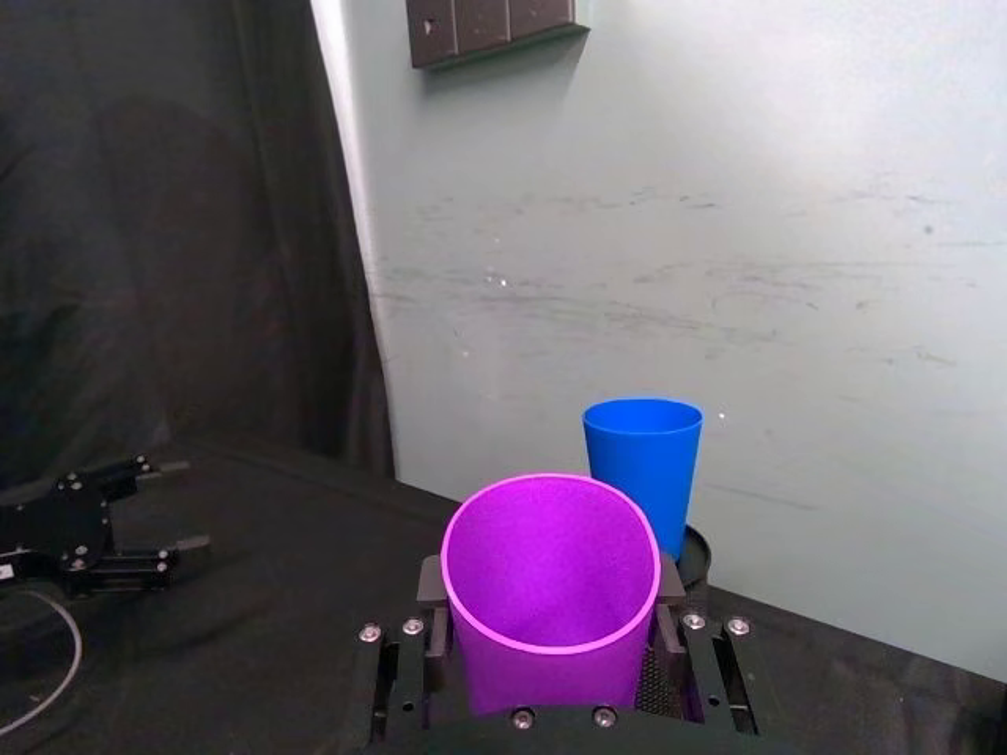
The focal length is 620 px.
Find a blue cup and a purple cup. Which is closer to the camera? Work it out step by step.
Blue cup: at (644, 466), depth ≈ 30.9 cm
Purple cup: at (549, 595), depth ≈ 17.7 cm
Comparison: 17.7 < 30.9
Closer to the camera: purple cup
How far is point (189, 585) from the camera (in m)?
0.511
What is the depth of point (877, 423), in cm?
61.2
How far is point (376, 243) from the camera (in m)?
1.047
